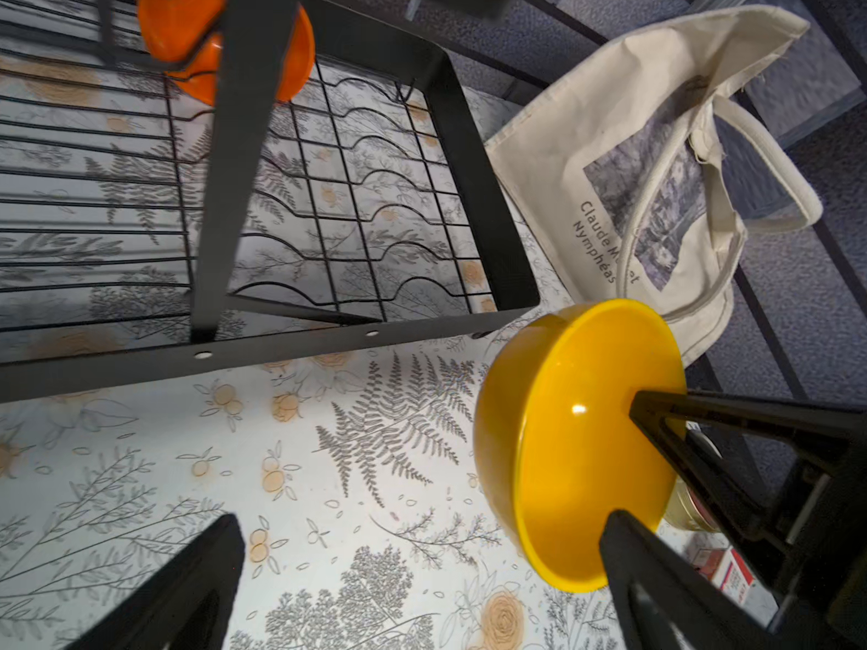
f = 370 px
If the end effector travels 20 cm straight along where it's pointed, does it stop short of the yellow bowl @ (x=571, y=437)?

no

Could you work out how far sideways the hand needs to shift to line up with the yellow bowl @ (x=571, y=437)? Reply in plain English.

For the fingers to line up with the yellow bowl @ (x=571, y=437), the hand should shift 7.7 cm right.

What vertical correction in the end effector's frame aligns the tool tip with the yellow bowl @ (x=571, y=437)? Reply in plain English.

The gripper's vertical error to the yellow bowl @ (x=571, y=437), expressed in its own frame, is 4.8 cm down.

